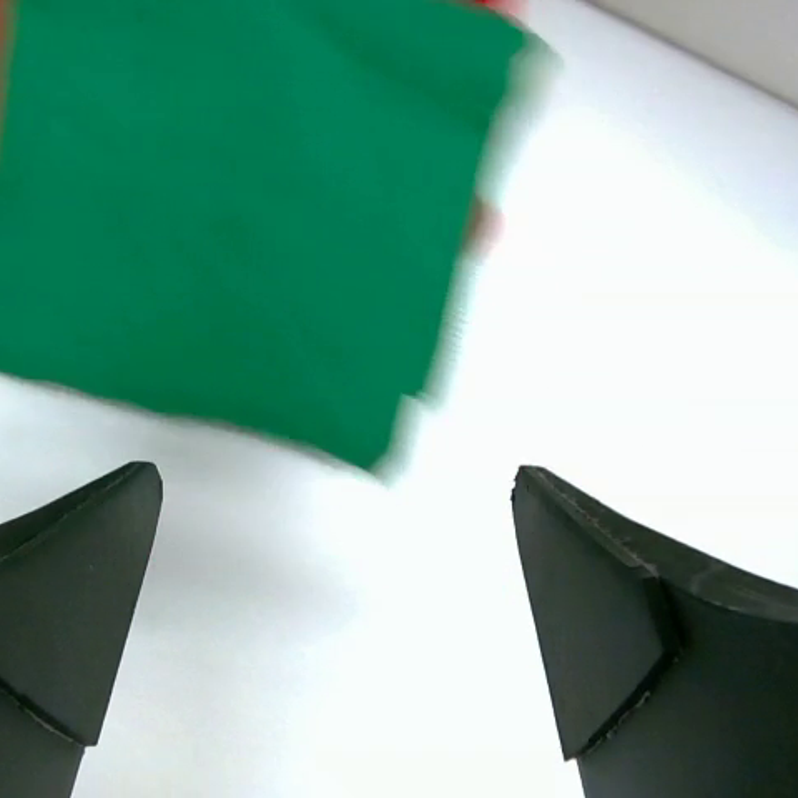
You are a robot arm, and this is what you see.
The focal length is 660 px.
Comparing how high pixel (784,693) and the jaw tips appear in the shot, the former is lower.
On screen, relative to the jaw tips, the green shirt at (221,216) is higher.
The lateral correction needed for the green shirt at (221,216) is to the left.
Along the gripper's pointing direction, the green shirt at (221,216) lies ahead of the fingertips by 17.6cm.
